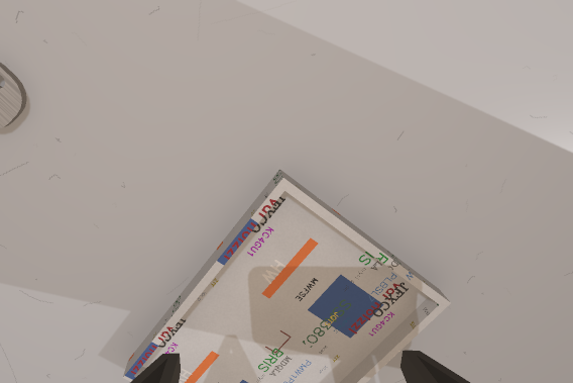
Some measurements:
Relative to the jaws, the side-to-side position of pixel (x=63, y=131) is 6.7 centimeters left.
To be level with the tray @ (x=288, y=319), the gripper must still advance 6.2 centimeters.
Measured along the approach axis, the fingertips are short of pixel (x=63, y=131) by 5.9 centimeters.
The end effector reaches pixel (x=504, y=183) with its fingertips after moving 7.9 centimeters right, 2.4 centimeters up and 6.5 centimeters forward.
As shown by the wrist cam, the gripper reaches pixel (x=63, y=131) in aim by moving up.
